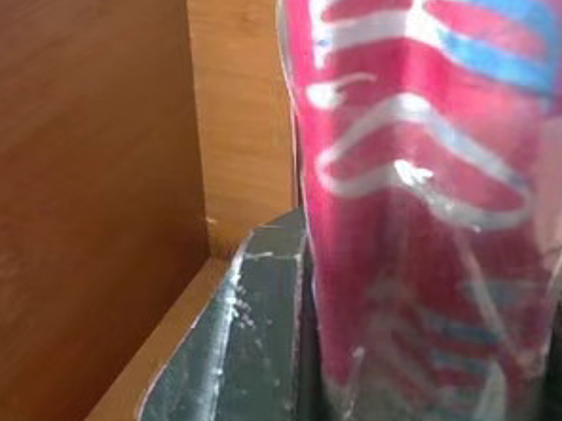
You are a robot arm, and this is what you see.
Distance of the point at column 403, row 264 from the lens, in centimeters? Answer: About 5.6 cm.
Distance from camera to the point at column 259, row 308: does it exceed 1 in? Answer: yes
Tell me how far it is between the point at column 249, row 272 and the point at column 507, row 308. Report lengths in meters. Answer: Close to 0.025 m.
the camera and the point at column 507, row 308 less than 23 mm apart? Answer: no
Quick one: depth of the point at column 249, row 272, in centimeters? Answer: I'd estimate 7.0 cm.
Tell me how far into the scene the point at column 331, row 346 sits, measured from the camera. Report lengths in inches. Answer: The camera is 2.4 in from the point at column 331, row 346.
